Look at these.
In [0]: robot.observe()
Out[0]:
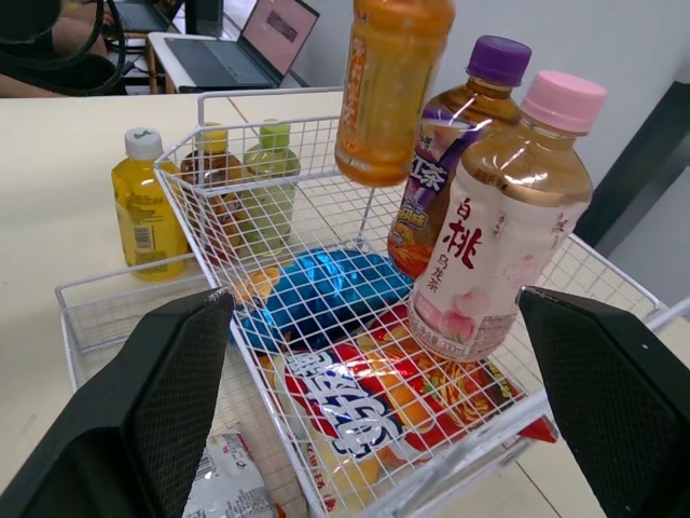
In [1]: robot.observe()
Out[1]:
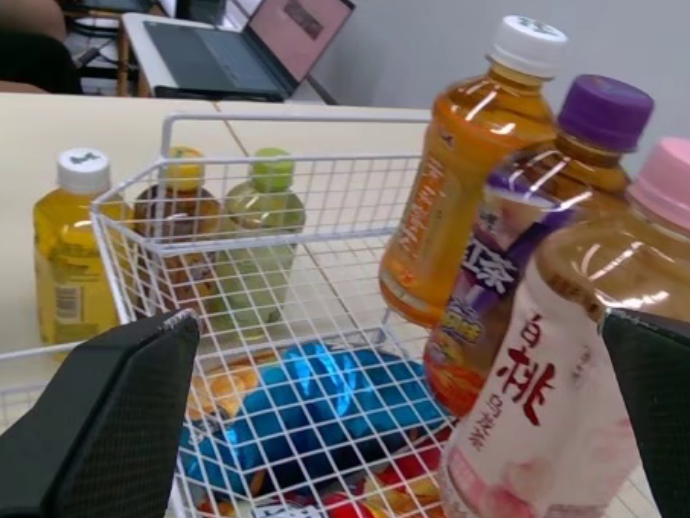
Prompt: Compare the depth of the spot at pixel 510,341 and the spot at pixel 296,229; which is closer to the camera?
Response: The spot at pixel 510,341

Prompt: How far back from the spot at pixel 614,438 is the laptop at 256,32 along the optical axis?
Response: 107.0 cm

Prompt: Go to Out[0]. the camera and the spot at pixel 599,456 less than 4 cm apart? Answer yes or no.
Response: No

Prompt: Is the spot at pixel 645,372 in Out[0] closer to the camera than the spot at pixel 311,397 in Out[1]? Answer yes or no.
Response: Yes

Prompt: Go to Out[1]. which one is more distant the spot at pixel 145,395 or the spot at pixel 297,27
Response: The spot at pixel 297,27

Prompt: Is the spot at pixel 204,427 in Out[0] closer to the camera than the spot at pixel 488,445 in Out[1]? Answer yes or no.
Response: Yes

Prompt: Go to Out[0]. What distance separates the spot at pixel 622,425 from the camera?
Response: 6.7 cm

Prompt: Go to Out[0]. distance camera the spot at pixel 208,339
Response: 8.6 cm

